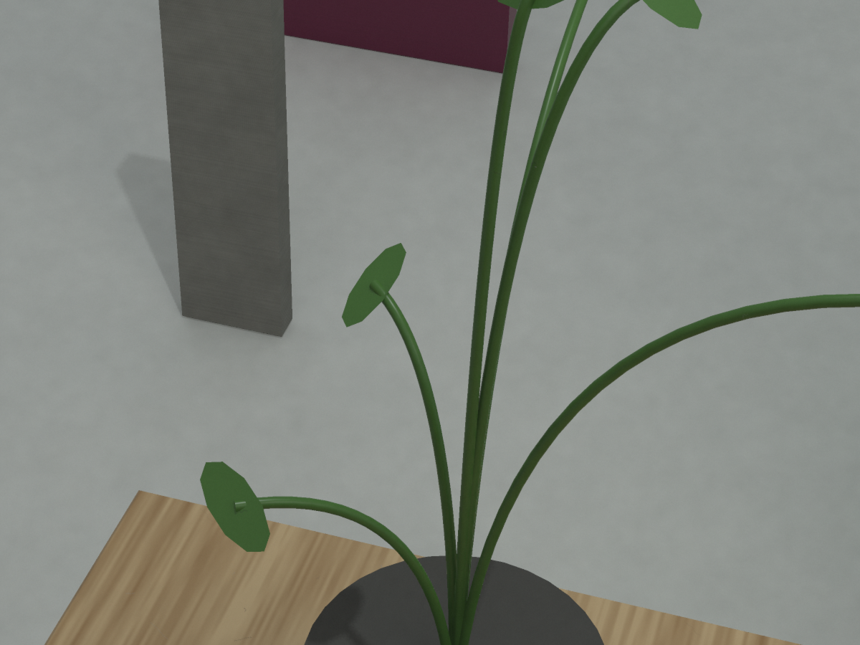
So which is further, point (702, 554) or point (145, 524)?
That would be point (702, 554).
i need the depth for point (798, 8)
(Unit: m)
Depth: 2.93m.
the depth at point (441, 338) in m?
I'd estimate 2.28m.
How far into the scene is point (384, 50), counting from the camera in m?
Somewhere near 2.79m.
